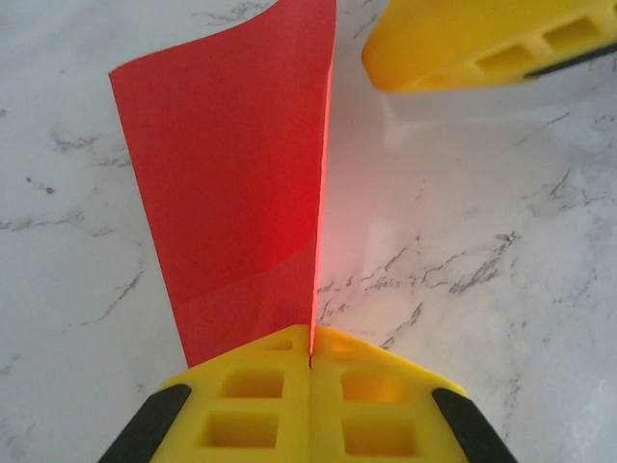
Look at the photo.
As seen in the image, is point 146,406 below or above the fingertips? Below.
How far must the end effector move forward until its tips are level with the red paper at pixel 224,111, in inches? 2.8 inches.
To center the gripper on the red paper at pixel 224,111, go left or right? Left.
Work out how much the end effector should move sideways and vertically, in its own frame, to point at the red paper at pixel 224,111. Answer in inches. Left: 1.3 inches and up: 1.7 inches.
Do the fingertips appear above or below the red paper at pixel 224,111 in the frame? Below.
